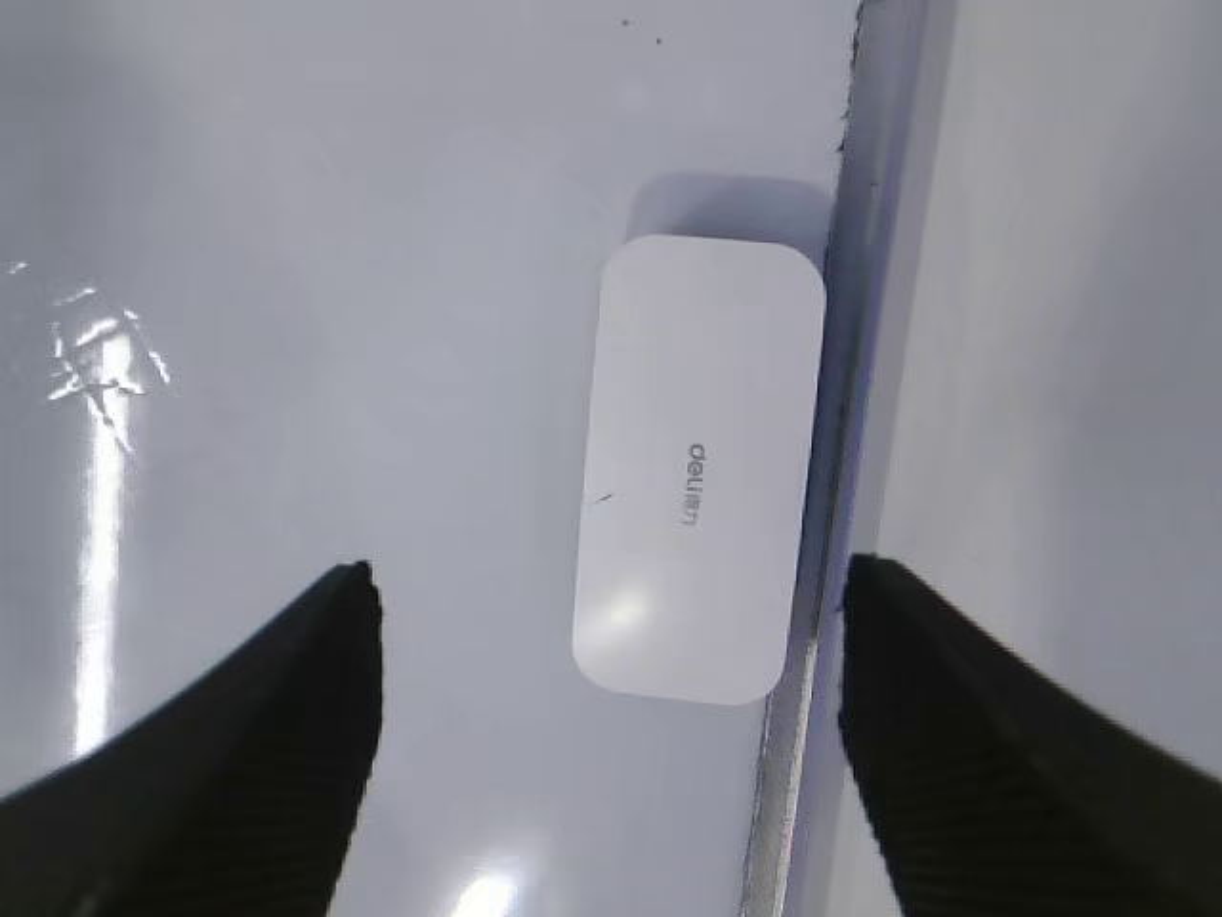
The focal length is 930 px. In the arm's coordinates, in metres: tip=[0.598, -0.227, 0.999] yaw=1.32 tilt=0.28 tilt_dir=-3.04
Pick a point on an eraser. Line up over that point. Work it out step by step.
Eraser: at (695, 490)
Going straight down, the gripper lands at: (646, 431)
Offset right in the picture ≈ 0.014 m
Offset up in the picture ≈ -0.017 m
Picture right, in the arm's axes = (cos(yaw), sin(yaw)) = (cos(1.32), sin(1.32)) = (0.248, 0.969)
Picture up, in the arm's axes = (-sin(yaw), cos(yaw)) = (-0.969, 0.248)
Move = offset right · picture right + offset up · picture up = 0.014 · (0.248, 0.969) + (-0.017) · (-0.969, 0.248) = (0.020, 0.009) m
Target = tip + move = (0.598, -0.227) + (0.020, 0.009) = (0.618, -0.218) m
Distance to move = √(0.020² + 0.009²) = 0.022 m
Lined up to begin with (within 0.02 m)? 0.022 ≥ 0.02, so no
